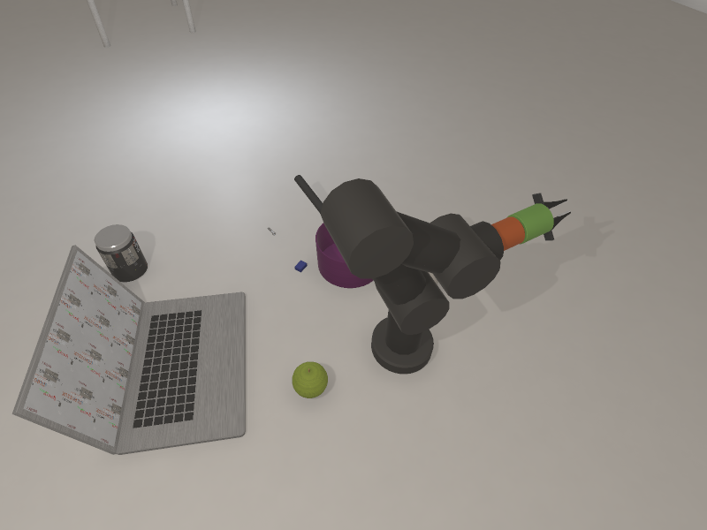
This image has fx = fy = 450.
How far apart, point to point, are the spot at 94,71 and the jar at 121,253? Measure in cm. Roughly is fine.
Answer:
Approximately 123 centimeters
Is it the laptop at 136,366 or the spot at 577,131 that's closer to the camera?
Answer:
The laptop at 136,366
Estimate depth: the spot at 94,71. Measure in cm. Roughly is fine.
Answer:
Approximately 184 centimeters
